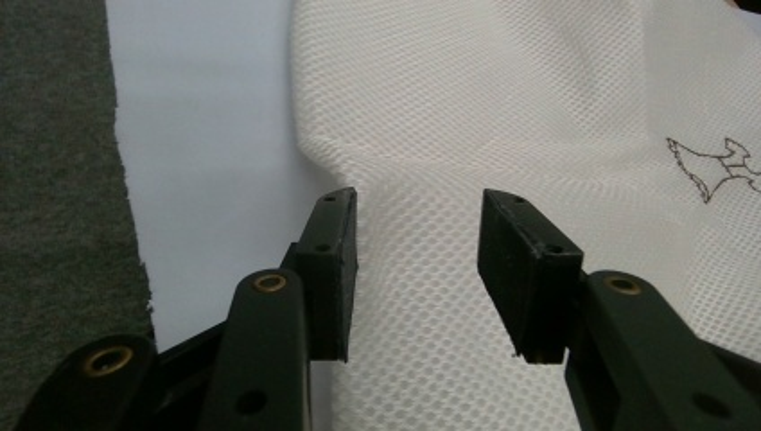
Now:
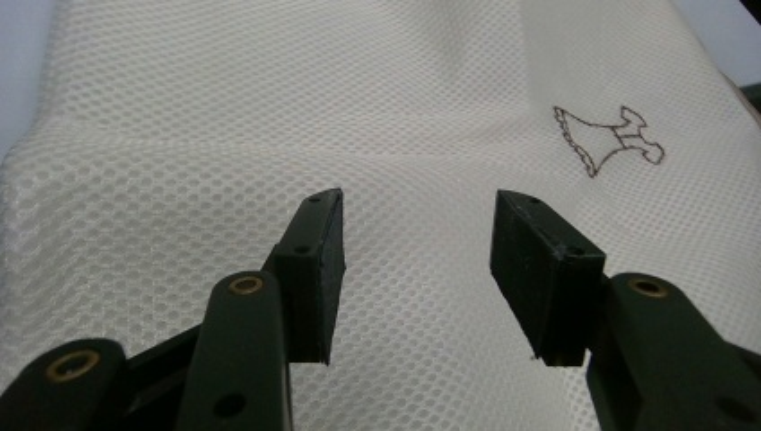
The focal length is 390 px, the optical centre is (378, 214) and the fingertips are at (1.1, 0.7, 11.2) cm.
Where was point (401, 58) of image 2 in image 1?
[543, 92]
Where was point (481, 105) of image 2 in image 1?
[610, 135]
